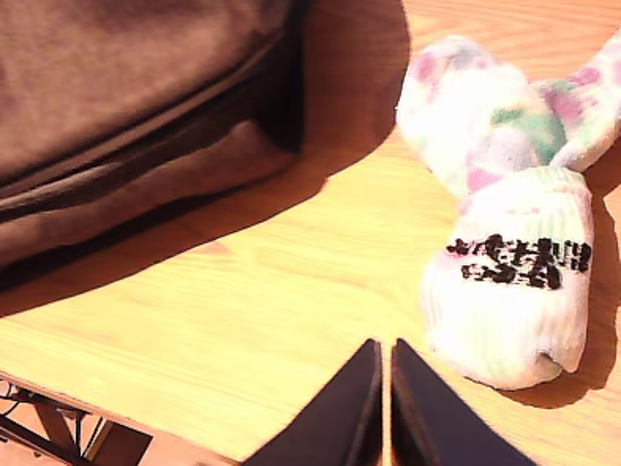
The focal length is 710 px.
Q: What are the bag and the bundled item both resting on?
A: A wooden table
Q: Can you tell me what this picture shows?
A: A brown fabric bag and a bundled pair of white socks with colored patches and black markings sit on a sunlit wooden table, with dark gripper fingers at the bottom edge.
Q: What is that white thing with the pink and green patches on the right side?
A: A bundled pair of socks
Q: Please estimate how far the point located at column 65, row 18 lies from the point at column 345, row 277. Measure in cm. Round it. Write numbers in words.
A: Eighteen centimetres.
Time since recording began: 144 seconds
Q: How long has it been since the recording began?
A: It has been 144 seconds since the recording began.
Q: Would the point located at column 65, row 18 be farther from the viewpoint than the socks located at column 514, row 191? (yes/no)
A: Yes.
